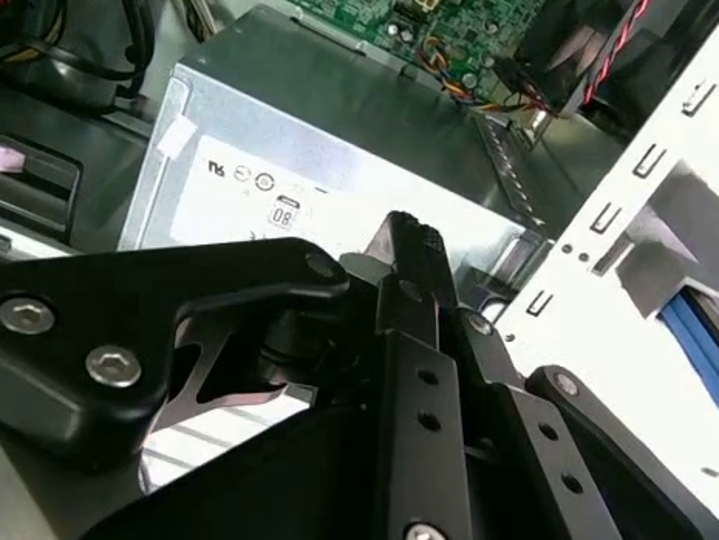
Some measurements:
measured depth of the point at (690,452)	0.49 m
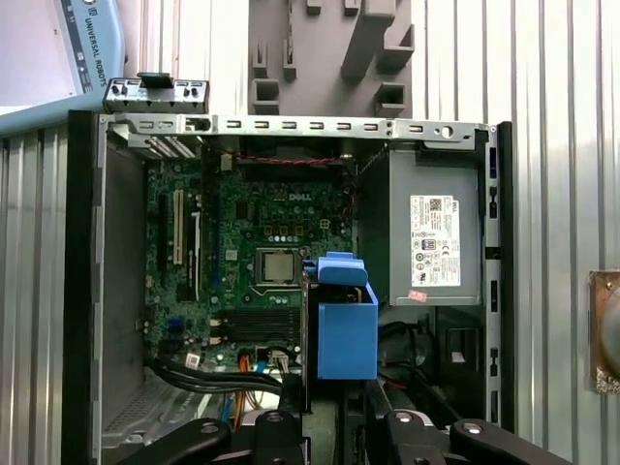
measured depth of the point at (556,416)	0.49 m
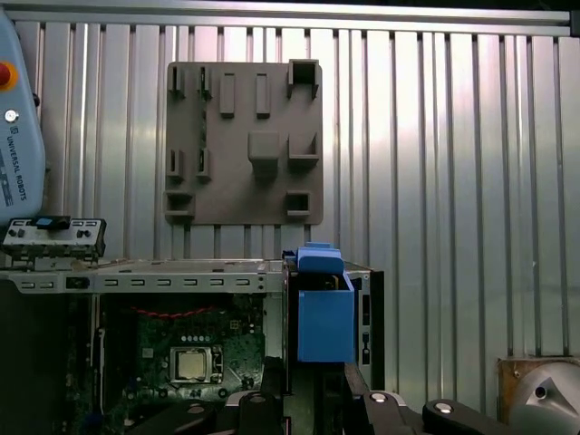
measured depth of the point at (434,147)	0.49 m
